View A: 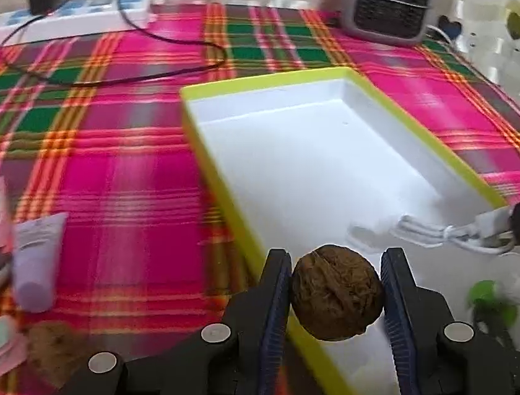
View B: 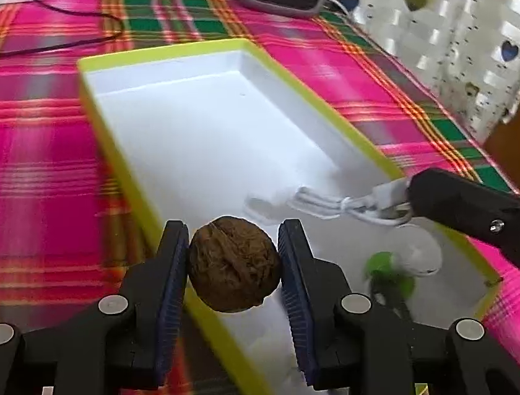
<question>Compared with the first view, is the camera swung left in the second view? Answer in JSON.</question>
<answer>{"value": "no"}</answer>
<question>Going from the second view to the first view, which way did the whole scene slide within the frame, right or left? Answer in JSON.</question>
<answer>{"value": "right"}</answer>
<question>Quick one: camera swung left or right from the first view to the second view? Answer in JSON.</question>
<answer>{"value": "right"}</answer>
